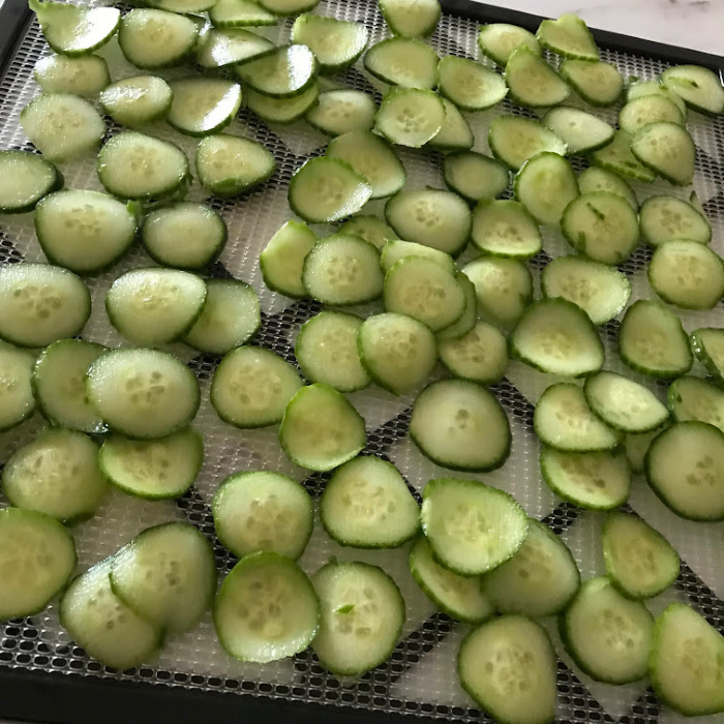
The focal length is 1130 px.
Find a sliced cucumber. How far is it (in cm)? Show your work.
Pixel: (143, 392)
Opposite edges: (87, 378), (198, 406)
Span in the image = sqrt((198 - 87)^2 + (406 - 378)^2) = 114 px
Physical span: about 4.7 cm
Depth = focal length * physical span / span in the image = 1130 * 4.7 / 114 = 46.6 cm
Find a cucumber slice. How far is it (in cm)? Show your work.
Pixel: (266, 609)
Opposite edges: (250, 660), (282, 555)
Span in the image = sqrt((282 - 250)^2 + (660 - 555)^2) = 110 px
Physical span: about 4.2 cm
Depth = focal length * physical span / span in the image = 1130 * 4.2 / 110 = 43.1 cm
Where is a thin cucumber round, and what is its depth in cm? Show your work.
Pixel: (153, 463)
Opposite edges: (100, 468), (203, 460)
Span in the image = sqrt((203 - 100)^2 + (468 - 460)^2) = 103 px
Physical span: about 4.1 cm
Depth = focal length * physical span / span in the image = 1130 * 4.1 / 103 = 45.0 cm
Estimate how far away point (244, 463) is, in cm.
47.5
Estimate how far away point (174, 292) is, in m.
0.493
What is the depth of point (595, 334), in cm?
52.0
